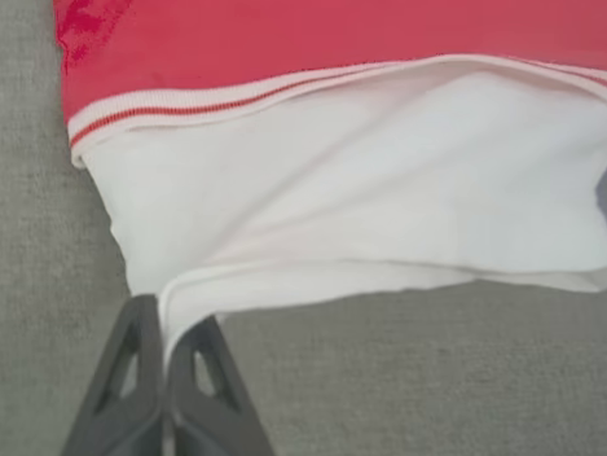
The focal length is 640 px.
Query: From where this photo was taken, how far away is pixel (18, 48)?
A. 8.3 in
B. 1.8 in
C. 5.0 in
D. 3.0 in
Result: A
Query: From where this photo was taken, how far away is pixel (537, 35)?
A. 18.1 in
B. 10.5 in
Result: B
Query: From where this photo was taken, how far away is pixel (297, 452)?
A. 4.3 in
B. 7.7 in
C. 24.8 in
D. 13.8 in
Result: B
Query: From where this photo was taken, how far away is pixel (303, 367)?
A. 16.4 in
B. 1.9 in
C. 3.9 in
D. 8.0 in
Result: D
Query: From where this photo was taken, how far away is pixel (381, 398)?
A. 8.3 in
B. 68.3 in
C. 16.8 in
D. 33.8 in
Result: A
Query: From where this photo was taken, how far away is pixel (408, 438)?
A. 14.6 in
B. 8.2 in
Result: B
